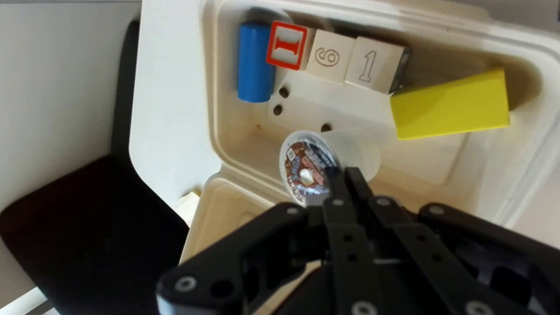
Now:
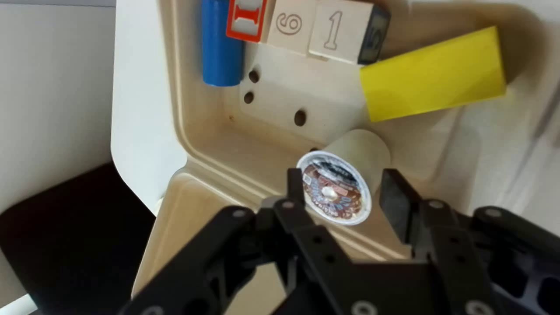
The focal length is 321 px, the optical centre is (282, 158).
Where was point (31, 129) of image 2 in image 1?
[31, 127]
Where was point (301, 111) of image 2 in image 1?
[327, 124]
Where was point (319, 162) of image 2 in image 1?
hidden
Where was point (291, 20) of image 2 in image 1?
[329, 54]
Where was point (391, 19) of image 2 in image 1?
[413, 53]
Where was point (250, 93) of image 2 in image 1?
[279, 106]
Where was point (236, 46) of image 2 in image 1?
[269, 67]
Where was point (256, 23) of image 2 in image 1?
[296, 54]
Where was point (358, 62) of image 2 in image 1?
[389, 92]
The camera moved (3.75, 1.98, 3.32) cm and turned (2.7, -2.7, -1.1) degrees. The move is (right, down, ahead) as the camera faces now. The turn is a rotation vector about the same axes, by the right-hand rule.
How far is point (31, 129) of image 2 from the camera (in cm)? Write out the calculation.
Same point in image 1: (31, 127)
Lens distortion: small
Corrected for the turn = (31, 127) rotated by (-2.7, 2.7, 1.1) degrees = (56, 139)
Shift in x = 56 - 31 = 25 px
Pixels from centre = 56 - 282 = -226 px
Depth = (focal length × move right - pixels from centre × move ahead) / shift = (321 × 3.75 - (-226) × 3.32) / 25 = (1203.75 - (-750.32)) / 25 = 1954.07 / 25 = 78.2 cm
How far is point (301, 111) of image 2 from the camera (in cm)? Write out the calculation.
Same point in image 1: (327, 124)
Lens distortion: small
Corrected for the turn = (327, 124) rotated by (-2.7, 2.7, 1.1) degrees = (343, 140)
Shift in x = 343 - 301 = 42 px
Pixels from centre = 343 - 282 = 61 px
Depth = (focal length × move right - pixels from centre × move ahead) / shift = (321 × 3.75 - 61 × 3.32) / 42 = (1203.75 - 202.52) / 42 = 1001.23 / 42 = 23.8 cm
